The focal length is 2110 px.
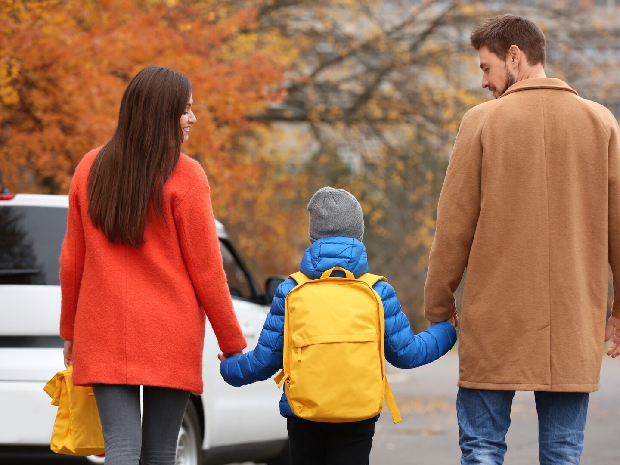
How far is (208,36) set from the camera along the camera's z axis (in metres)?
25.4

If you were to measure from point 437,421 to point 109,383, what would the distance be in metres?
18.8

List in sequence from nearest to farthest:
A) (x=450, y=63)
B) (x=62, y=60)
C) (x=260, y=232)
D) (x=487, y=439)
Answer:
(x=487, y=439) < (x=62, y=60) < (x=450, y=63) < (x=260, y=232)

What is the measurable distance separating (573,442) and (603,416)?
761 inches

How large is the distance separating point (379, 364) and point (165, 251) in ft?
2.91

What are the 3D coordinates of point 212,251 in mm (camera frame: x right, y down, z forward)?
(-357, 69, 7741)

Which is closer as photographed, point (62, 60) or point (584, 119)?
point (584, 119)

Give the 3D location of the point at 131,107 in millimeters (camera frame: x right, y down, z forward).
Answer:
(-659, -462, 7831)

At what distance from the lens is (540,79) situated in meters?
7.72

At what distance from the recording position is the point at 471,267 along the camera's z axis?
7.60 m

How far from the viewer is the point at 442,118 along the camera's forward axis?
33.3 m

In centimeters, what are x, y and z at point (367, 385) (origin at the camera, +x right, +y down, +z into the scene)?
(20, 54, 742)

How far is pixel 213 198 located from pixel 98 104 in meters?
5.54

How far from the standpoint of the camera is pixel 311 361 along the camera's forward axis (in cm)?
741

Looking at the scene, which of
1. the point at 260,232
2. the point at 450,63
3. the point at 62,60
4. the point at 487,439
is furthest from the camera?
the point at 260,232

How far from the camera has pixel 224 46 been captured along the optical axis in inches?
1099

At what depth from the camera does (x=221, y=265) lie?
7.86 meters

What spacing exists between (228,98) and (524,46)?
684 inches

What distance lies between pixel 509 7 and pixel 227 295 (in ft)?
86.6

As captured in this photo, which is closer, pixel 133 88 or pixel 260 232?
pixel 133 88

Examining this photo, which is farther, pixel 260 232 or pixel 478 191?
pixel 260 232

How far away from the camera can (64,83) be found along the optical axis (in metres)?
20.1

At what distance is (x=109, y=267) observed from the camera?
757 centimetres
